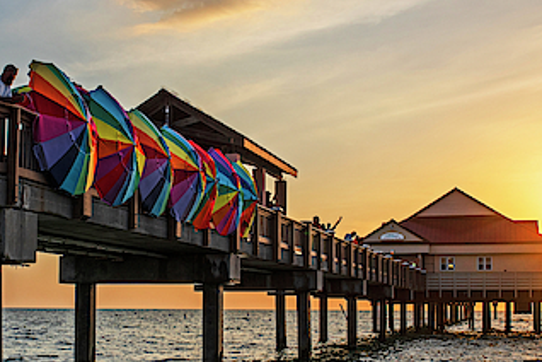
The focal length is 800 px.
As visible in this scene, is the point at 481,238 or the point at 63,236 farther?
the point at 481,238

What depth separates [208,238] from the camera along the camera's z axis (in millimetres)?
18460

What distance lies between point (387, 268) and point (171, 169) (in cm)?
2953

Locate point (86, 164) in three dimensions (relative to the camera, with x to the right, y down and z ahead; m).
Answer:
(-2.79, -0.25, 11.94)

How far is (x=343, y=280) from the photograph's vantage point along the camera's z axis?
3895 cm

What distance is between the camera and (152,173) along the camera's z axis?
14.8m

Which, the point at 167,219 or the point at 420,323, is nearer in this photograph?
the point at 167,219

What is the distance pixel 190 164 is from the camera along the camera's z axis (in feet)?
53.4

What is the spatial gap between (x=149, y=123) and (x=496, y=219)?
5730cm

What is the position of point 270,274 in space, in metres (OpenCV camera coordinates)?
(-0.04, 3.52, 30.20)

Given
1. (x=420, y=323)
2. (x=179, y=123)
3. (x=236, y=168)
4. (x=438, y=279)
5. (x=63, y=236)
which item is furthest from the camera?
(x=420, y=323)

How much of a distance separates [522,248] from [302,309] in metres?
36.2

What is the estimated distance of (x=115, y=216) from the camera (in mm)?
13848

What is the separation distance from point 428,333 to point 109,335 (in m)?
31.3

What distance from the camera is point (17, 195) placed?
1075cm

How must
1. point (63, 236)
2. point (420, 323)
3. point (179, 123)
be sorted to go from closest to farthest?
point (63, 236)
point (179, 123)
point (420, 323)

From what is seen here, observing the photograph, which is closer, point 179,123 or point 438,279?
point 179,123

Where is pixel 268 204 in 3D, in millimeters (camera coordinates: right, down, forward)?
(-94, 745, 25745)

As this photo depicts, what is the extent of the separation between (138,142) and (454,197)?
2352 inches

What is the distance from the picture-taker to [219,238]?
64.1 feet

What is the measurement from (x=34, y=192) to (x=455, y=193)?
2463 inches

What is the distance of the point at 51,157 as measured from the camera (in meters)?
11.5

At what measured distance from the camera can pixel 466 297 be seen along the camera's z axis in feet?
190
